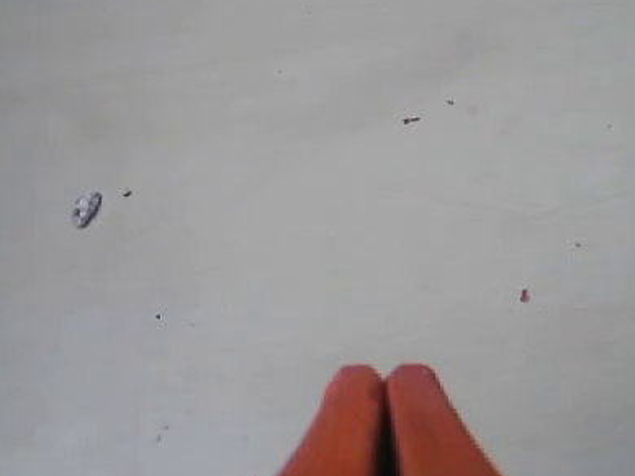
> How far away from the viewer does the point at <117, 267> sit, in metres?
0.313
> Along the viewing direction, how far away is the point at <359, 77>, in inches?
13.3
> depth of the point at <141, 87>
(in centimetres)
34.9
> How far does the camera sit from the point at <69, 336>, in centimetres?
30.4
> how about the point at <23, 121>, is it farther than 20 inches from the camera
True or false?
False
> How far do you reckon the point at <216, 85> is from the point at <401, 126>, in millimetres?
82
